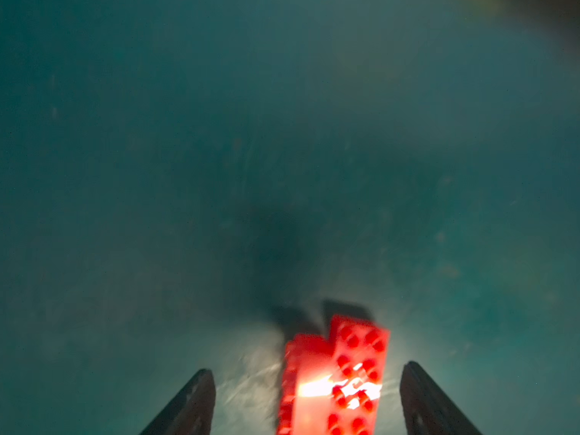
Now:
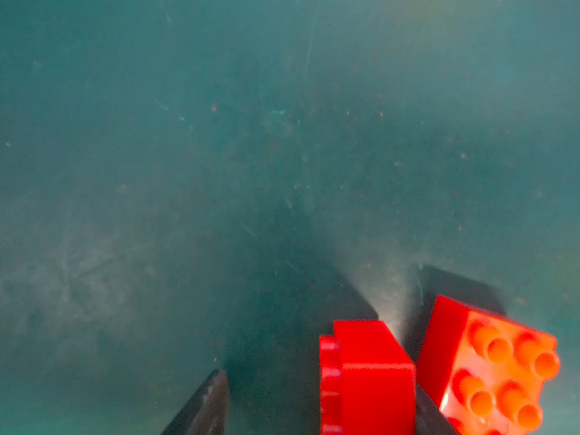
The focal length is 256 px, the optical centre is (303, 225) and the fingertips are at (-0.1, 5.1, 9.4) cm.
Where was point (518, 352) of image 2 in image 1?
[366, 342]
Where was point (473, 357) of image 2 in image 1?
[344, 348]
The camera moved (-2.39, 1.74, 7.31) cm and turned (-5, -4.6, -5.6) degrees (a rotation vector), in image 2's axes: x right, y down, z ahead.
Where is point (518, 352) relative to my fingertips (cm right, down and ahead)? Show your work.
Same point in image 1: (366, 342)
Lens distortion: small
Corrected for the turn = (366, 342) rotated by (5, 4.6, 5.6) degrees = (375, 325)
Parallax in x = 375 - 518 = -143 px
Pixels from centre = 375 - 303 = 72 px
Depth = (focal length * move right - pixels from centre * move ahead) / parallax = (256 * (-2.39) - 72 * 7.31) / (-143) = (-611.84 - 526.32) / (-143) = -1138.16 / (-143) = 8.0 cm
Right of the camera: about 6.7 cm
Down from the camera: about 3.7 cm
Offset = (right, down, depth) - fingertips = (6.7, 3.7, 8.0) - (-0.1, 5.1, 9.4) = (6.8, -1.4, -1.4) cm
Is that point where the fingertips would close? no
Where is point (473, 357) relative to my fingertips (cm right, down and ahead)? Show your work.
Same point in image 1: (344, 348)
Lens distortion: small
Corrected for the turn = (344, 348) rotated by (5, 4.6, 5.6) degrees = (352, 327)
Parallax in x = 352 - 473 = -121 px
Pixels from centre = 352 - 303 = 49 px
Depth = (focal length * move right - pixels from centre * move ahead) / parallax = (256 * (-2.39) - 49 * 7.31) / (-121) = (-611.84 - 358.19) / (-121) = -970.03 / (-121) = 8.0 cm
Right of the camera: about 5.4 cm
Down from the camera: about 3.9 cm
Offset = (right, down, depth) - fingertips = (5.4, 3.9, 8.0) - (-0.1, 5.1, 9.4) = (5.5, -1.2, -1.4) cm
Is that point where the fingertips would close? no
